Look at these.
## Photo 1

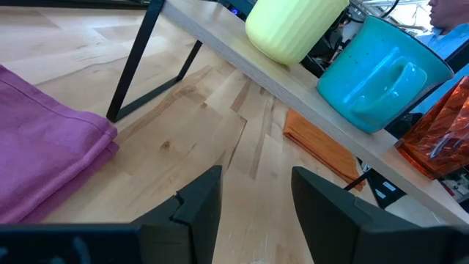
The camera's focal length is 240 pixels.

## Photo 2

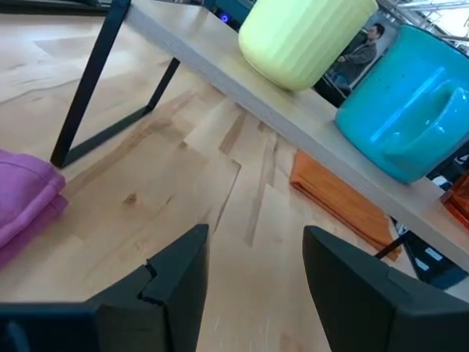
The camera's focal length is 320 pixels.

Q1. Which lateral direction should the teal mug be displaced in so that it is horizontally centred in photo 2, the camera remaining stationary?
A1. left

